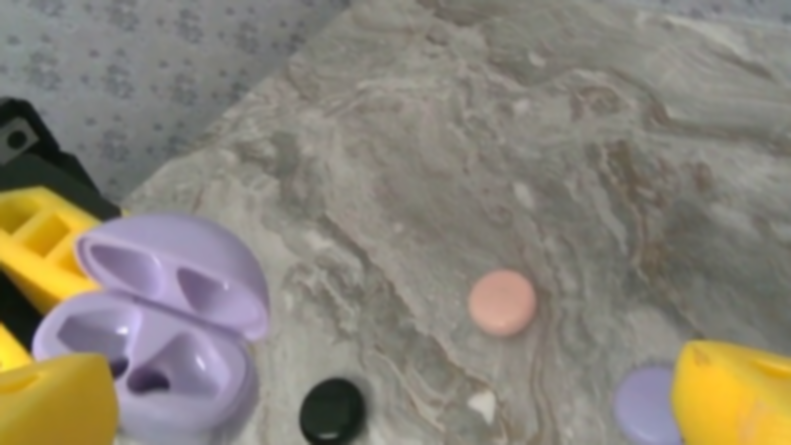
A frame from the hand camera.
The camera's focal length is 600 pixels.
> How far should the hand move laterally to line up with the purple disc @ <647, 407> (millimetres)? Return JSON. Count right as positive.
{"right_mm": 151}
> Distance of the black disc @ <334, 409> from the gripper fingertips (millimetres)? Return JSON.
{"answer_mm": 362}
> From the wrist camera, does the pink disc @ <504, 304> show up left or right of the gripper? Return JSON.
{"answer": "right"}
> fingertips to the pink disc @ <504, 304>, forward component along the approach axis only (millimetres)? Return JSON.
{"answer_mm": 270}
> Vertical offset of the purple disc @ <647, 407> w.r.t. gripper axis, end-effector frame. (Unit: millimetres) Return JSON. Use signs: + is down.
{"down_mm": 211}
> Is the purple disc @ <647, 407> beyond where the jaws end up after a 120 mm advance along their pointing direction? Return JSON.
{"answer": true}
